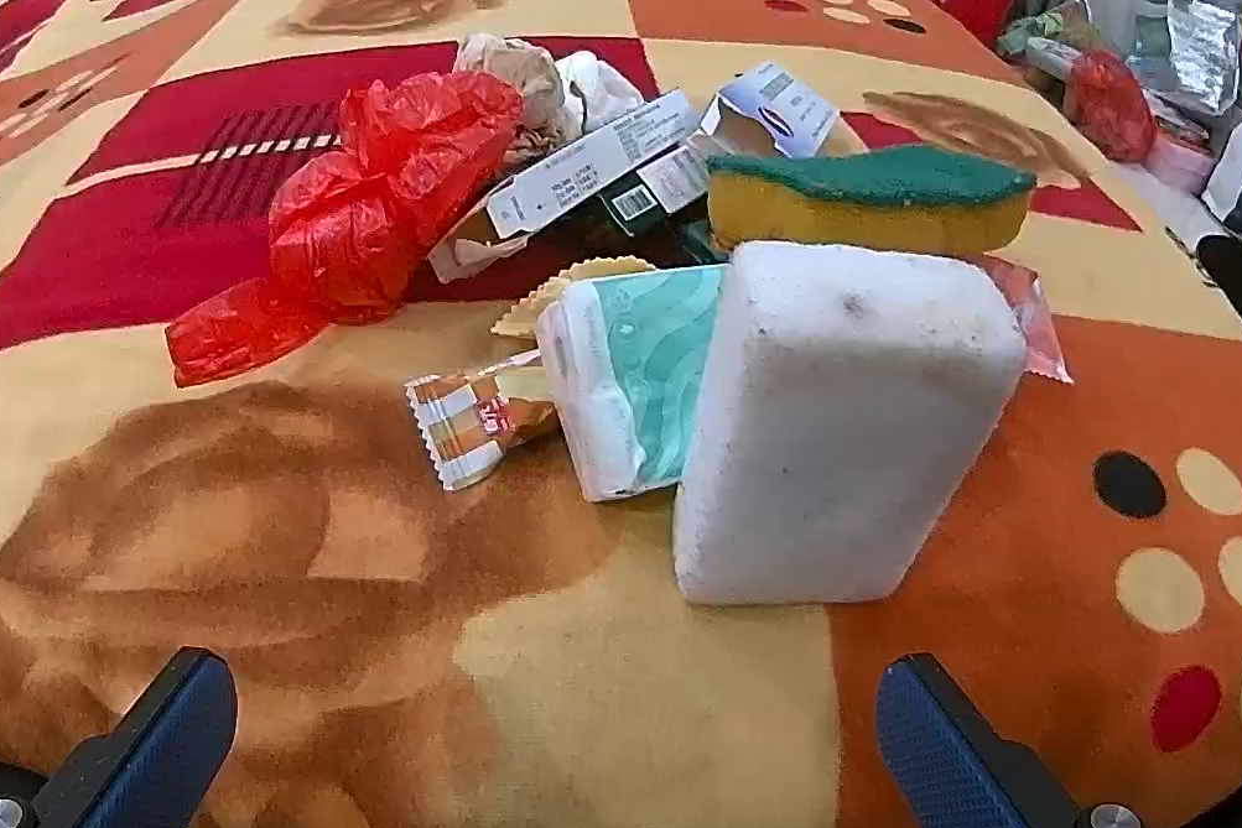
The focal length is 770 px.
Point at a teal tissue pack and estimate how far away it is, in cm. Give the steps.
Position in the image: (629, 375)
Endpoints: (627, 274), (648, 490)
Size in pixels = sqrt((648 - 627)**2 + (490 - 274)**2) = 217 px
Actual size ~ 5.4 cm
Depth = focal length * actual size / size in pixels = 770 * 5.4 / 217 = 19.2 cm
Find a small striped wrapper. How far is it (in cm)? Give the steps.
Position in the image: (474, 425)
Endpoints: (473, 374), (497, 468)
Size in pixels = sqrt((497 - 473)**2 + (468 - 374)**2) = 97 px
Actual size ~ 2.6 cm
Depth = focal length * actual size / size in pixels = 770 * 2.6 / 97 = 20.6 cm
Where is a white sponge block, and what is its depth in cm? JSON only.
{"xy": [840, 412], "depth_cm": 12.8}
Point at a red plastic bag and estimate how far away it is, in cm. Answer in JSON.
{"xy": [369, 202], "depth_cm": 20.7}
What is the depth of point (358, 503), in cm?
20.0
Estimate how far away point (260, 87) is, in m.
0.38
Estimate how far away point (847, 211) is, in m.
0.20
